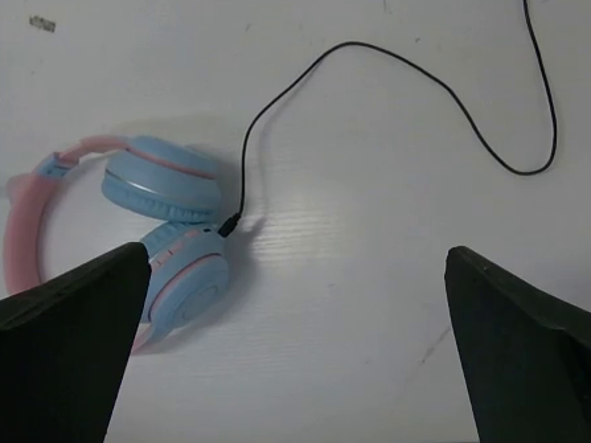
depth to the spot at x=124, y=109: 458 millimetres
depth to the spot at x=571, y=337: 81 millimetres
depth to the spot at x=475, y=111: 386 millimetres
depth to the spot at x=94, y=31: 470 millimetres
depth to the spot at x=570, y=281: 364 millimetres
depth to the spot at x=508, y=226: 376 millimetres
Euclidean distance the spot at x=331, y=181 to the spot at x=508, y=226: 137 millimetres
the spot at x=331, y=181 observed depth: 410 millimetres
